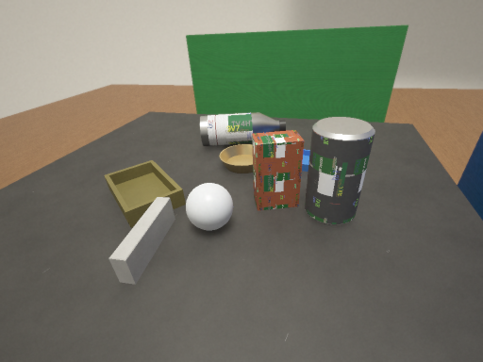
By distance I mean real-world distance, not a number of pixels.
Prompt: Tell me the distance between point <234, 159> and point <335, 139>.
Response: 0.25 m

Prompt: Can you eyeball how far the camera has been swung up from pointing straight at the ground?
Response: 58°

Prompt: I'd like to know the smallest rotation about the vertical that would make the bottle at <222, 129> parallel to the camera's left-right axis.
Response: 3°

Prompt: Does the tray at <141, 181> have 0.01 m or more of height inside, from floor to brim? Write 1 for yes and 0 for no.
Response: 1

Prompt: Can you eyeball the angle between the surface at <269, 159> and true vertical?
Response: 0°

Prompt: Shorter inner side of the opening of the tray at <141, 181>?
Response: 0.07 m

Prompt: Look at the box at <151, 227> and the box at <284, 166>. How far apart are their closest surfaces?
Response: 0.11 m

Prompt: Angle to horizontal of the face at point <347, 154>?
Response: 90°

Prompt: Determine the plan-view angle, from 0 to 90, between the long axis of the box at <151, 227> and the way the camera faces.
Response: 12°

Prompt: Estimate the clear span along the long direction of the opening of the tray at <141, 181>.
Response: 0.11 m

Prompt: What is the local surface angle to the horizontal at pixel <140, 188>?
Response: 0°

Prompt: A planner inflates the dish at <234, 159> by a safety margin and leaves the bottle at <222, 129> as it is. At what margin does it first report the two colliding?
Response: 0.03 m

